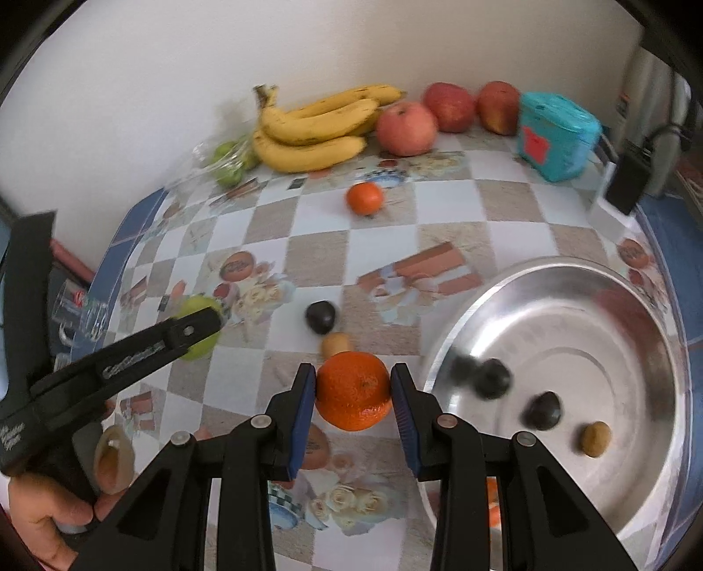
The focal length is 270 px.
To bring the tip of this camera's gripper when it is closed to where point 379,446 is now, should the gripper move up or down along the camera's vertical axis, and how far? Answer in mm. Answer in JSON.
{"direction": "down", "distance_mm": 67}

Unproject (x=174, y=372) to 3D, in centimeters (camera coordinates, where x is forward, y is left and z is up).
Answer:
(25.3, 20.1, -8.0)

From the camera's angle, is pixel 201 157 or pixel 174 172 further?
pixel 174 172

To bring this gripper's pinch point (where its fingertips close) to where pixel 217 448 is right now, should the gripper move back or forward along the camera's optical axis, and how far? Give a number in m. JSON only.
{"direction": "back", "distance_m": 0.058}

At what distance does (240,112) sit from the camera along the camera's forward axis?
14.61 inches

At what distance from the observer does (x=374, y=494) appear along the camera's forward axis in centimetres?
15.6

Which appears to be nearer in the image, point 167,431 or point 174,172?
point 167,431

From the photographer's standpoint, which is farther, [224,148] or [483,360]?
[224,148]

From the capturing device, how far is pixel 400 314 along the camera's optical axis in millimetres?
212

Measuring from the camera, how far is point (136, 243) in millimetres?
434

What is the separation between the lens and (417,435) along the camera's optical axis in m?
0.074

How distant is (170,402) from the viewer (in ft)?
0.778

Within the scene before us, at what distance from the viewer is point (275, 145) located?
31.9 cm

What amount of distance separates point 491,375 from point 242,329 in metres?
0.221

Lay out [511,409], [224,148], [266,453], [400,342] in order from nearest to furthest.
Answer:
[266,453] → [511,409] → [400,342] → [224,148]

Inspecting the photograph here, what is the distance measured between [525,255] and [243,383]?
0.277 meters

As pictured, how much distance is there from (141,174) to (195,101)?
29.5 centimetres

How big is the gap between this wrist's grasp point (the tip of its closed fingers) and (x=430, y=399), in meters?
0.048

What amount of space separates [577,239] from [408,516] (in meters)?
0.282

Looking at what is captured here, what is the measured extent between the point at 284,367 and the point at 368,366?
0.118m

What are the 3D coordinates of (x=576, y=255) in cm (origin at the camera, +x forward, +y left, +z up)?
(18.2, -20.9, 4.3)

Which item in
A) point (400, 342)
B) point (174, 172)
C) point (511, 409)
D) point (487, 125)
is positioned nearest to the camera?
point (511, 409)

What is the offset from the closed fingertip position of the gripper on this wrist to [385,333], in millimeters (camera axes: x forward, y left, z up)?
(79, -27, 12)

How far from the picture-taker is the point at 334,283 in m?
0.242

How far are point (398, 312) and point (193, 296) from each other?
0.251 meters

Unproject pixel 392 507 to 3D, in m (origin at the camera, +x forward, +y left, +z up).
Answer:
(0.148, -0.030, -0.146)

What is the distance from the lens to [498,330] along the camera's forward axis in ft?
0.581
